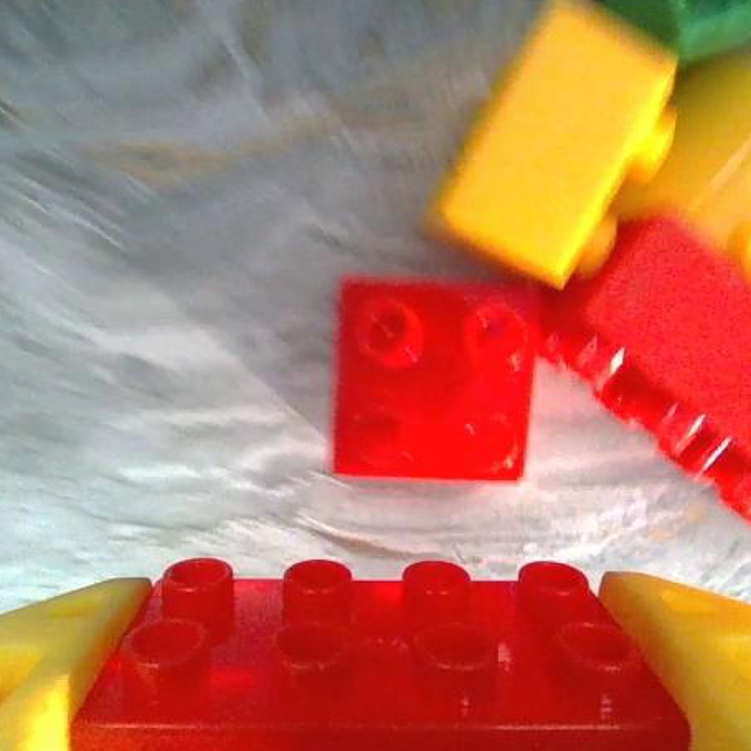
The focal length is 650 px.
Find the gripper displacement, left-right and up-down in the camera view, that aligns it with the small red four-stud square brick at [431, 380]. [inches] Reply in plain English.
Approximately 0.3 inches right and 1.1 inches up.

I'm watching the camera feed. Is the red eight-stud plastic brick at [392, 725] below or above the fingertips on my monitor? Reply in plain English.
In the image, the red eight-stud plastic brick at [392, 725] is below the fingertips.

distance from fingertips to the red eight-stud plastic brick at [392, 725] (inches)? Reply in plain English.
The gap is 1.3 inches.

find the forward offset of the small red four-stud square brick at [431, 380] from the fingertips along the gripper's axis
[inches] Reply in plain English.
I'd say 0.7 inches.

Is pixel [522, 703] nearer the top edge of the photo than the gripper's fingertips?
No.

